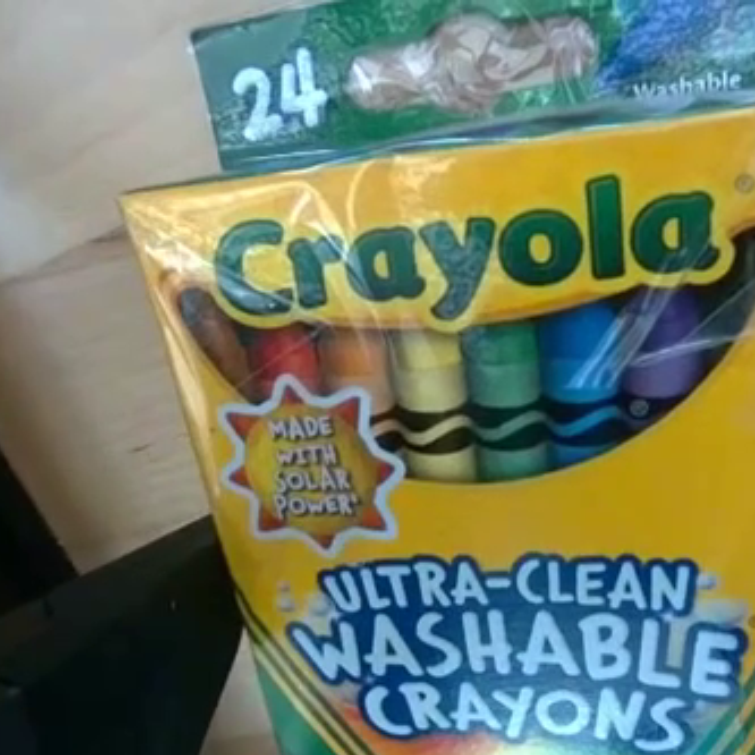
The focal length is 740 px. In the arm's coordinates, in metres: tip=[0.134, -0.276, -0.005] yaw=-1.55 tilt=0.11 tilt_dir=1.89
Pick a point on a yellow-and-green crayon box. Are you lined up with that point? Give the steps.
Yellow-and-green crayon box: at (490, 454)
Going straight down, the gripper lands at: (509, 543)
Gap right in the image ≈ -0.003 m
Gap up in the image ≈ 0.024 m
Image right, in the arm's axes = (cos(yaw), sin(yaw)) = (cos(-1.55), sin(-1.55)) = (0.021, -1.000)
Image up, in the arm's axes = (-sin(yaw), cos(yaw)) = (1.000, 0.021)
Move = gap right * image right + gap up * image up = -0.003 * (0.021, -1.000) + 0.024 * (1.000, 0.021) = (0.024, 0.004) m
Target = tip + move = (0.134, -0.276) + (0.024, 0.004) = (0.158, -0.272) m
Length of the move = sqrt(0.024^2 + 0.004^2) = 0.024 m
Lined up (within 0.02 m)? 0.024 >= 0.02, so no
